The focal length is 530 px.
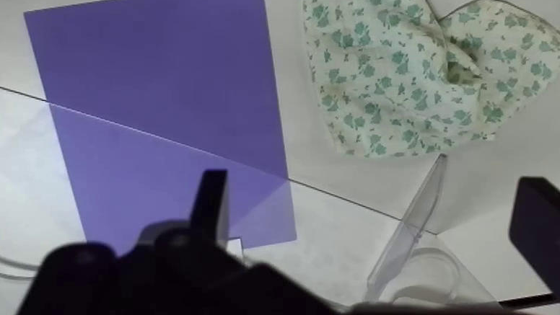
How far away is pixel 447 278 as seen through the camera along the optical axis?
2.393 ft

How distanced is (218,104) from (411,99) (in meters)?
0.224

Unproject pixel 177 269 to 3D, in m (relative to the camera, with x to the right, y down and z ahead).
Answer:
(-0.021, 0.022, 0.107)

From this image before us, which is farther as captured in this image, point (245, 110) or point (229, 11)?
point (245, 110)

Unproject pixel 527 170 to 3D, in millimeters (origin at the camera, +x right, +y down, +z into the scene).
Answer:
(319, 16, 687)

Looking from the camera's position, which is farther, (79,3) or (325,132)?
(325,132)

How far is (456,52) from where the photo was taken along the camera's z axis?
0.588m

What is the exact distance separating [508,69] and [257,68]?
292 millimetres

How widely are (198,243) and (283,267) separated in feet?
1.961

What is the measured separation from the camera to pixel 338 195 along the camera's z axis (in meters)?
0.670

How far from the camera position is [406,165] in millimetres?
665

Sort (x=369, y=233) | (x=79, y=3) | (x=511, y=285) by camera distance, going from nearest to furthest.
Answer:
(x=79, y=3), (x=369, y=233), (x=511, y=285)

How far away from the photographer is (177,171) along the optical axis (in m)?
0.639

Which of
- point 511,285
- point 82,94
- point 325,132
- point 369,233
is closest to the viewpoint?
point 82,94

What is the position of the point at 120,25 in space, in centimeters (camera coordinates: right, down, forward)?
(-17.4, -14.5, 57.2)

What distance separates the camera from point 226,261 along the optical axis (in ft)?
0.359

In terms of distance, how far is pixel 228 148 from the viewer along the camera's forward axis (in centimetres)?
63.4

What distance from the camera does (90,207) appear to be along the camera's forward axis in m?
0.644

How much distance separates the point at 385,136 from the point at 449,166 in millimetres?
101

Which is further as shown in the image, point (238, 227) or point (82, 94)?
point (238, 227)

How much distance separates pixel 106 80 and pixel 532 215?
525 mm

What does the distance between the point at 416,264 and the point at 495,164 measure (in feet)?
0.549

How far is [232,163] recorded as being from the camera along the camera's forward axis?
64.1 centimetres
